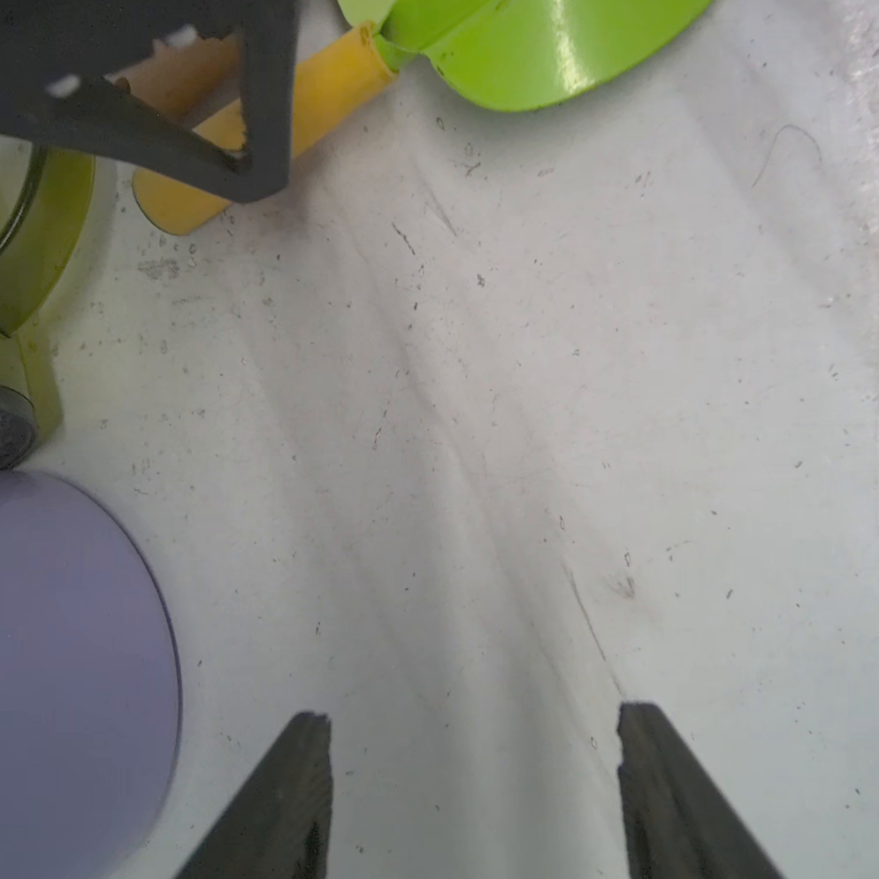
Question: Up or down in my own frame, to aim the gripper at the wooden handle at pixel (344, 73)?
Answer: You'd move up.

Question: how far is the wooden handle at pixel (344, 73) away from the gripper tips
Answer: My estimate: 0.161 meters.

